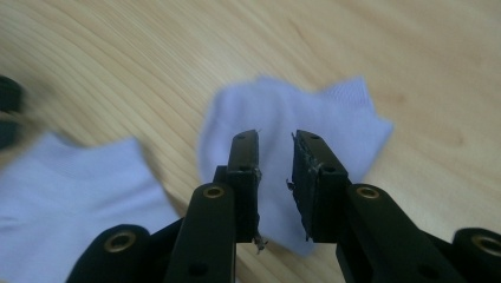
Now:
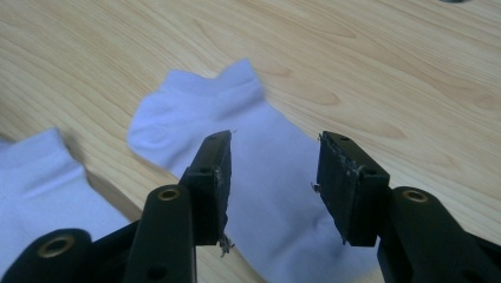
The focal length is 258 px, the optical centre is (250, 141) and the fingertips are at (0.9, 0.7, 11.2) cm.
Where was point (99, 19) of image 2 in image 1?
[178, 5]
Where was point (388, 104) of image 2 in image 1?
out of view
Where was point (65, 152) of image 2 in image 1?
[143, 166]
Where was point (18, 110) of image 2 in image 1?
[86, 107]
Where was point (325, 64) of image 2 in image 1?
[444, 93]
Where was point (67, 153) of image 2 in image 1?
[146, 168]
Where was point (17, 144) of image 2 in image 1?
[89, 150]
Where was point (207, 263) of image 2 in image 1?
out of view
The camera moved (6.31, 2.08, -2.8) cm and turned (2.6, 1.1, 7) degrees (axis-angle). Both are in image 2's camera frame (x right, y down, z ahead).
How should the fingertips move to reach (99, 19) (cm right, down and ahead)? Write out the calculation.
Same point in image 1: (178, 5)
Lens distortion: small
Without the rotation = (178, 5) rotated by (-2.6, -1.1, -7) degrees = (159, 29)
Shift in x = 159 - 99 = 60 px
Pixels from centre = 159 - 250 = -91 px
Depth = (focal length · move right - pixels from centre · move ahead) / shift = (258 · 6.31 - (-91) · (-2.8)) / 60 = (1627.98 - 254.8) / 60 = 1373.18 / 60 = 22.9 cm
Right of the camera ≈ -13.5 cm
Down from the camera ≈ -11.0 cm
From the fingertips = (right, down, depth) - fingertips = (-13.5, -11.0, 22.9) - (0.9, 0.7, 11.2) = (-14.4, -11.7, 11.7) cm
Between the fingers? no
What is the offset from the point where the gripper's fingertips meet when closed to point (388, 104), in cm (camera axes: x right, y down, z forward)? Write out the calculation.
Same point in image 1: out of view, so can't triangulate
Depth by eye ≈ 18.7 cm
Right of the camera = (x - centre x) · depth / focal length = (388 - 250) · 18.7 / 258 = 10.0 cm
Down from the camera = (y - centre y) · depth / focal length = (104 - 141) · 18.7 / 258 = -2.7 cm
From the fingertips = (right, down, depth) - fingertips = (10.0, -2.7, 18.7) - (0.9, 0.7, 11.2) = (9.1, -3.4, 7.5) cm
Between the fingers? no
